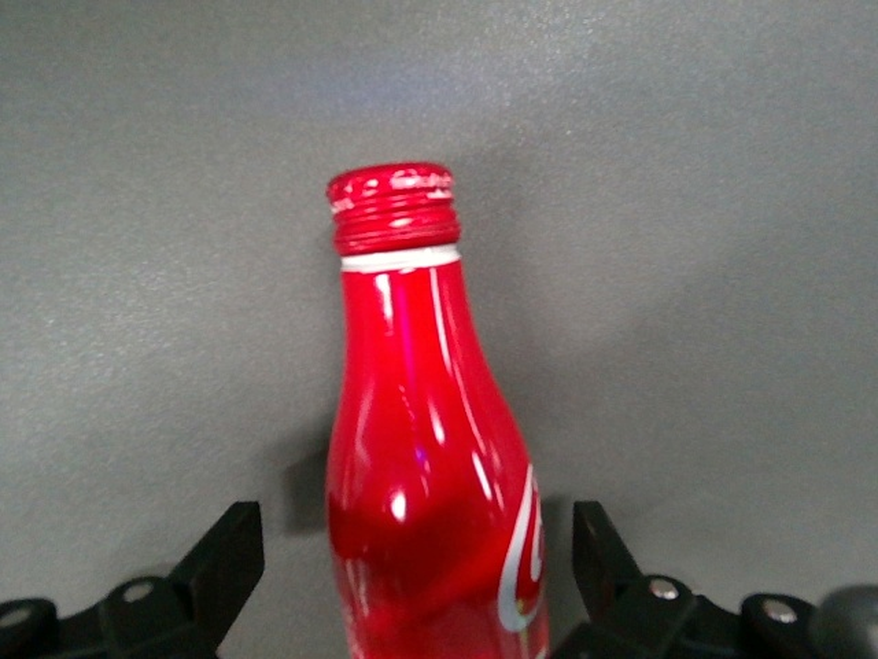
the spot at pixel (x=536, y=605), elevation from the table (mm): 24
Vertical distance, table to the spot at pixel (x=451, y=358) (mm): 26
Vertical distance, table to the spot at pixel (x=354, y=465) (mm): 26
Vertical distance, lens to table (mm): 141
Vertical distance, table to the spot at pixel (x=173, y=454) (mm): 0
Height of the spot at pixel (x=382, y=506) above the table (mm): 30
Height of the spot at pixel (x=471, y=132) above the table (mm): 0
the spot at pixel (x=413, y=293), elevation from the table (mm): 26
